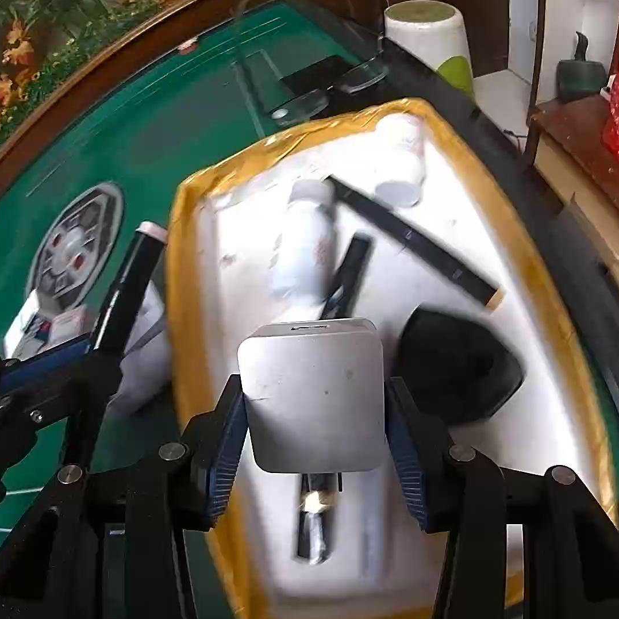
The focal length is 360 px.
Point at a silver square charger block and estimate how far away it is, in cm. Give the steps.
Pixel: (314, 394)
Edges: (248, 402), (384, 393)
Span in the image = √((384 - 248)² + (402 - 393)²) = 136 px
Physical span ≈ 4.2 cm
Depth = focal length · physical span / span in the image = 360 · 4.2 / 136 = 11.1 cm
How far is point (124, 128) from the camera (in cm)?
42.2
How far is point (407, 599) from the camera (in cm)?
13.2
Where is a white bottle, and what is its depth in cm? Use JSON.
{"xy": [308, 248], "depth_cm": 19.8}
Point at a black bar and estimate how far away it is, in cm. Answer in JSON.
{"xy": [423, 242], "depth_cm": 19.7}
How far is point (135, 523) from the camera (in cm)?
5.2
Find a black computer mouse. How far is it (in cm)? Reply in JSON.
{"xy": [457, 368], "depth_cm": 15.7}
